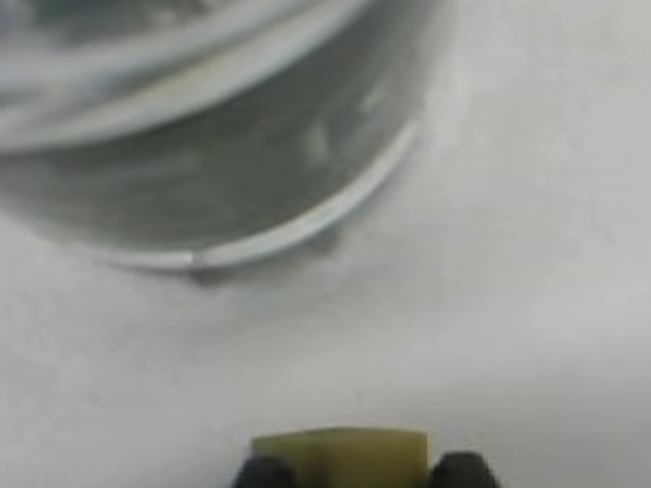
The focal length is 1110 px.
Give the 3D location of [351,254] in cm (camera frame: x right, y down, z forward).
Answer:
(0.3, 0.1, 12.4)

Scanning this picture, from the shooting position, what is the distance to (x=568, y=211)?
0.123 meters

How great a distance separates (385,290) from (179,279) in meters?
0.023

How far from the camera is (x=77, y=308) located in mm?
125

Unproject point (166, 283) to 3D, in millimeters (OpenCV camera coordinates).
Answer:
(-18, 4, 125)

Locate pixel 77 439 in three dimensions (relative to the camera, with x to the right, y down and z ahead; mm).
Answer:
(-27, 22, 124)

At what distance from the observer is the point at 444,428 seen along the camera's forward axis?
0.122 metres

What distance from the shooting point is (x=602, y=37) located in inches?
4.89

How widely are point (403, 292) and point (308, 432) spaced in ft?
0.061

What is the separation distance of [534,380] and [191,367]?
38 millimetres

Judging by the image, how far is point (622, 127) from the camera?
0.405ft

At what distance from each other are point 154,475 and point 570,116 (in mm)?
61

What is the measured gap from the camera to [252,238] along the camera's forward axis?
0.401ft

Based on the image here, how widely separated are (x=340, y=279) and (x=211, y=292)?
14 mm

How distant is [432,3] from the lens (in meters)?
0.120

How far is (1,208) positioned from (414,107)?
4.7 cm

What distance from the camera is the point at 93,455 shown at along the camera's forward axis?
12.3 cm

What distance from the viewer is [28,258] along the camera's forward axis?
4.94 inches
